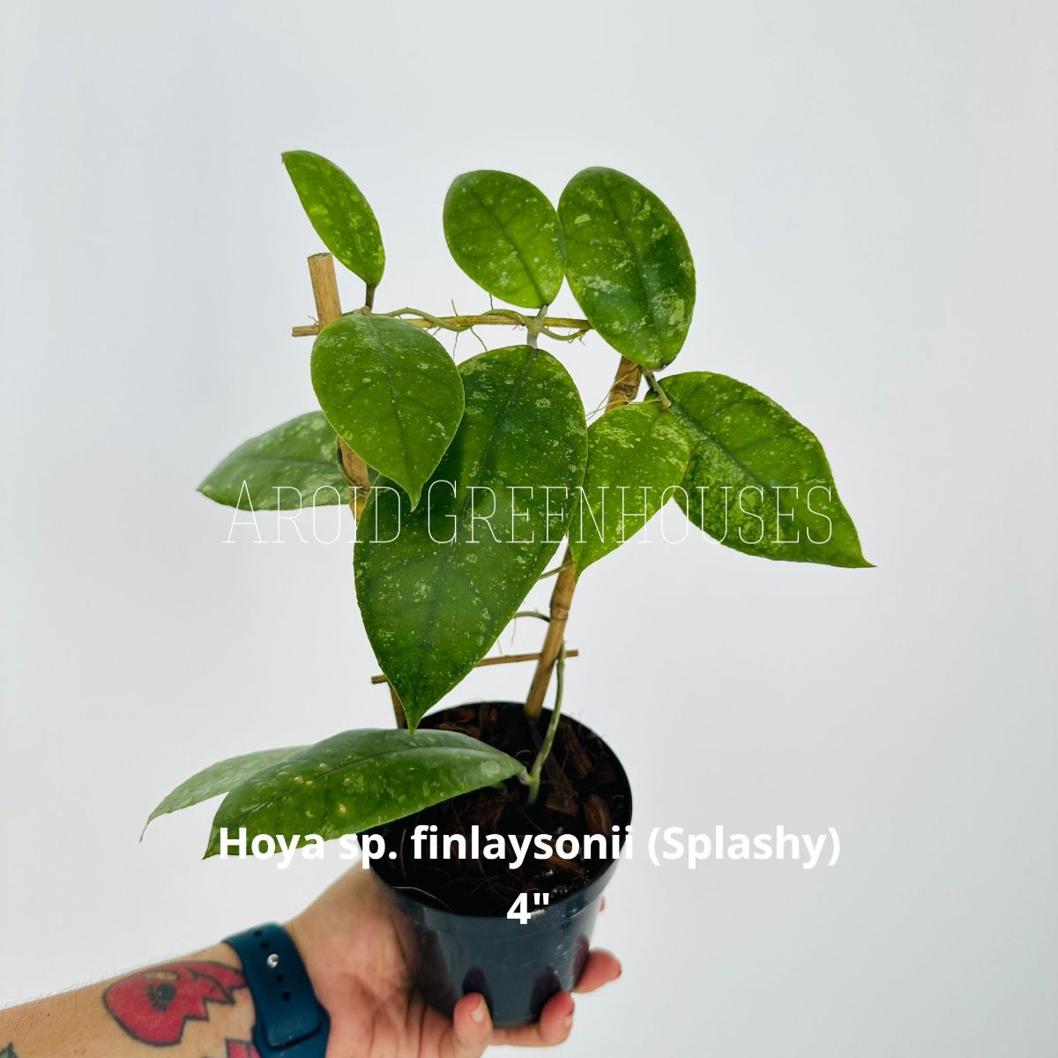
how long the bamboo cross bar located at (x=459, y=324) is?
(1) 5 cm (2) 11 cm (3) 8 cm
(2) 11 cm
Find the depth of the green leaf located at (x=477, y=564).
(1) 94 cm (2) 49 cm
(2) 49 cm
